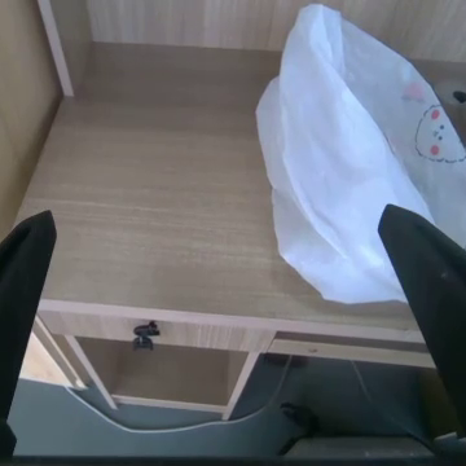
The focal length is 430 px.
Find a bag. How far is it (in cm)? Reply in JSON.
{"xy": [364, 153], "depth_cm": 39.2}
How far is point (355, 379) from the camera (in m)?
1.077
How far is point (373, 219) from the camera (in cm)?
39.2
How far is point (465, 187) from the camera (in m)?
0.468
